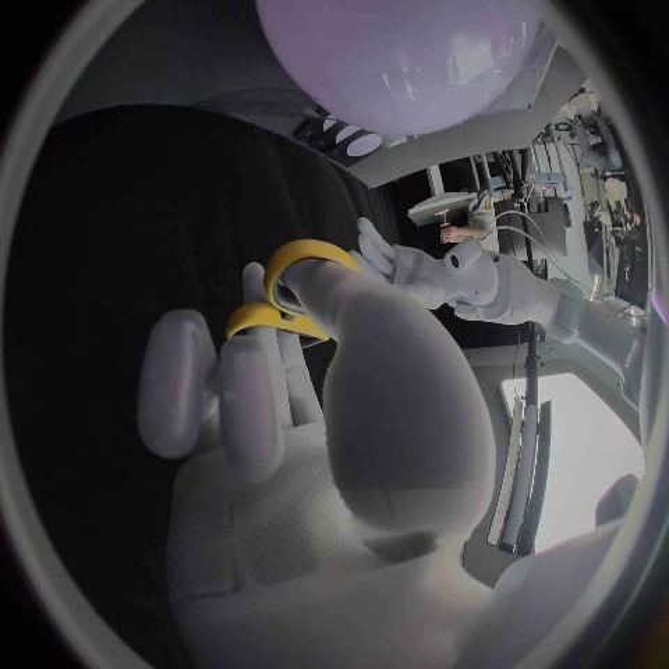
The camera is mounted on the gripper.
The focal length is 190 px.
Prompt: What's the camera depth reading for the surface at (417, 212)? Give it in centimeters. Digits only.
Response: 131.9

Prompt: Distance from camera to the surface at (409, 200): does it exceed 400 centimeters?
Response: No

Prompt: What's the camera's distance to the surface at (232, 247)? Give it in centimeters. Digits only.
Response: 51.1

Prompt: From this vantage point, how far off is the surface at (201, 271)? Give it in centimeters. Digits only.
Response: 43.3

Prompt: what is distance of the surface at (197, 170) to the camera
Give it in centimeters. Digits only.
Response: 39.5

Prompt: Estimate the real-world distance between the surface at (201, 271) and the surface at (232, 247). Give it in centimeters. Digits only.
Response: 12.0

